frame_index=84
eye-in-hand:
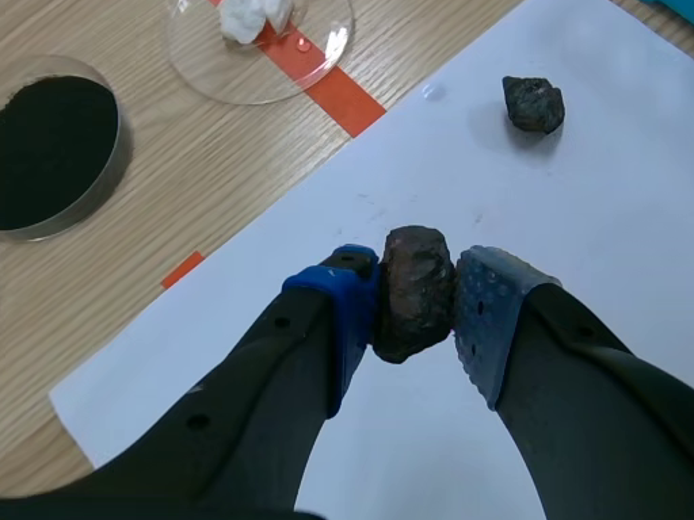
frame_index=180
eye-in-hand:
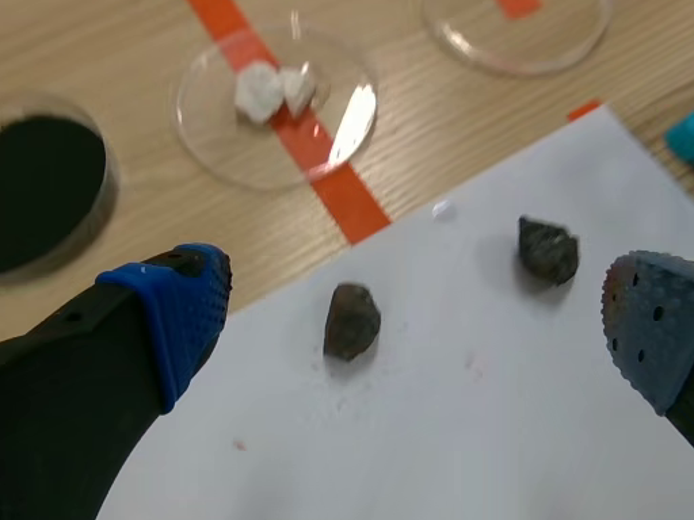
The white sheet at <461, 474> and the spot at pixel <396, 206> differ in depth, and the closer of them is the white sheet at <461, 474>.
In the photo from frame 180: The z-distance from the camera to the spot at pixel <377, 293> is 0.208 meters.
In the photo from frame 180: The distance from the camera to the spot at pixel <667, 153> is 0.230 meters.
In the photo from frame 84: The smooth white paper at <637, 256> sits 0.205 meters from the camera.
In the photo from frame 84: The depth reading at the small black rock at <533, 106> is 0.212 meters.
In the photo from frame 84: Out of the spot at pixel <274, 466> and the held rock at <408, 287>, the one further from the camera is the held rock at <408, 287>.
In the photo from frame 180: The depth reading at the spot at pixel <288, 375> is 0.196 meters.
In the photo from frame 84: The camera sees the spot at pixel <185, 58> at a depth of 0.256 meters.
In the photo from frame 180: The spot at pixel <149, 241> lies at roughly 0.218 meters from the camera.
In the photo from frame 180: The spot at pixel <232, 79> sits 0.249 meters from the camera.
